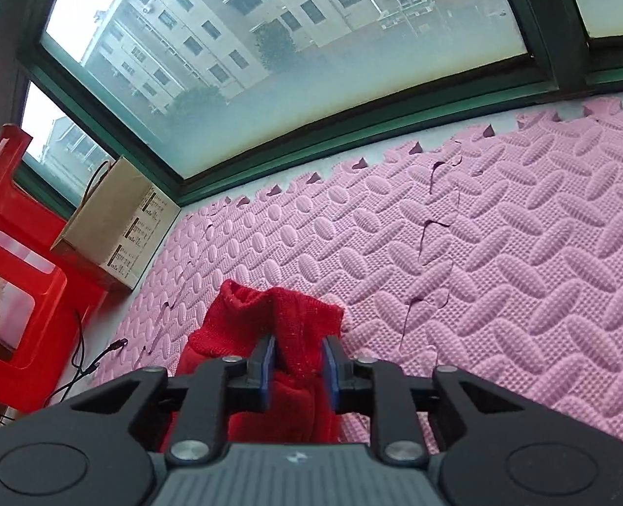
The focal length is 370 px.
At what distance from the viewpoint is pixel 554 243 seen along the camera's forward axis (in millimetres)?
158

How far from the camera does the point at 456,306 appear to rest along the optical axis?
0.584ft

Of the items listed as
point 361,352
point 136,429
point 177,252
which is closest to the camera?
point 136,429

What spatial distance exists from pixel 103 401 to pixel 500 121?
11.56 inches

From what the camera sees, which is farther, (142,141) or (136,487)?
(142,141)

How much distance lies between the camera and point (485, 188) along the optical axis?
210 millimetres

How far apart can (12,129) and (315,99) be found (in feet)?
1.93

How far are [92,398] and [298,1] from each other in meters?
0.35

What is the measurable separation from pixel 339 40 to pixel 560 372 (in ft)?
1.07

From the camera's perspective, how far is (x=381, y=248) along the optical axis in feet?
0.77

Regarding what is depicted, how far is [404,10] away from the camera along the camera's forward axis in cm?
26.1

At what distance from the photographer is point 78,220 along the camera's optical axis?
0.46 meters

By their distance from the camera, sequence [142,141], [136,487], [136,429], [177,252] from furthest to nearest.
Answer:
1. [142,141]
2. [177,252]
3. [136,429]
4. [136,487]

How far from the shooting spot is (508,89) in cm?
24.8

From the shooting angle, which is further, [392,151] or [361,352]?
[392,151]

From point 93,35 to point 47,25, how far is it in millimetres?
114

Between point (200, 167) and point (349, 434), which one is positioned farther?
point (200, 167)

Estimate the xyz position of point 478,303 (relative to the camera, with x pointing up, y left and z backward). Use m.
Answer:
(-0.025, -0.084, -0.169)

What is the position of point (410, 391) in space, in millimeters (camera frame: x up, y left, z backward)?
(-32, -24, -80)

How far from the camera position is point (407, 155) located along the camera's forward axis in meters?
0.28

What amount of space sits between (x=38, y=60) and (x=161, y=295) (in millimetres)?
460

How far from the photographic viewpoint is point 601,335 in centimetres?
11.7

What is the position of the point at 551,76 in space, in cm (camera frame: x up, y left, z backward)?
(13.9, -19.0, -21.6)
